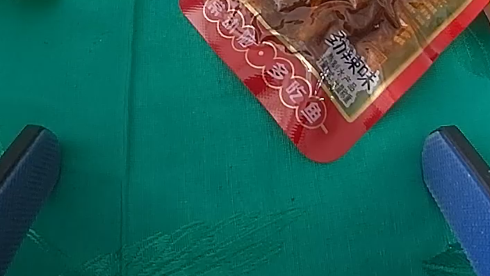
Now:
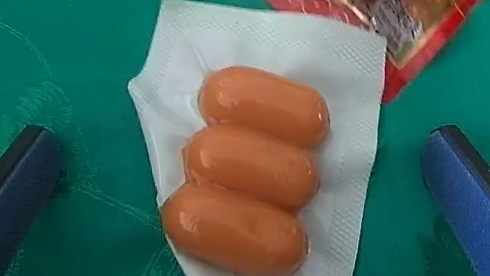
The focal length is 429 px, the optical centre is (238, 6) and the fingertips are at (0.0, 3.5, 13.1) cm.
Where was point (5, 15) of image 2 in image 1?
out of view
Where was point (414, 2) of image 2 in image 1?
[372, 47]
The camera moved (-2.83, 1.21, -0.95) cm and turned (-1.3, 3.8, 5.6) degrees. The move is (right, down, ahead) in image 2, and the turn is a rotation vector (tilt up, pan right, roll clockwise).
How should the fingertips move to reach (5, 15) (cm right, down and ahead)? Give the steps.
Same point in image 1: out of view, so can't triangulate
Depth by eye ≈ 14.1 cm
Right of the camera ≈ -8.5 cm
Down from the camera ≈ 0.3 cm
Offset = (right, down, depth) - fingertips = (-8.5, 0.3, 14.1) - (0.0, 3.5, 13.1) = (-8.5, -3.2, 1.0) cm
If I closed now, would that point be between the fingertips? no
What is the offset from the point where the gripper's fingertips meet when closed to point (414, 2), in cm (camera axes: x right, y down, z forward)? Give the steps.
Same point in image 1: (372, 47)
Lens distortion: too large to triangulate
Depth by eye ≈ 13.8 cm
Right of the camera ≈ 6.0 cm
Down from the camera ≈ -0.1 cm
Offset = (right, down, depth) - fingertips = (6.0, -0.1, 13.8) - (0.0, 3.5, 13.1) = (6.0, -3.6, 0.7) cm
If I closed now, would that point be between the fingertips? no
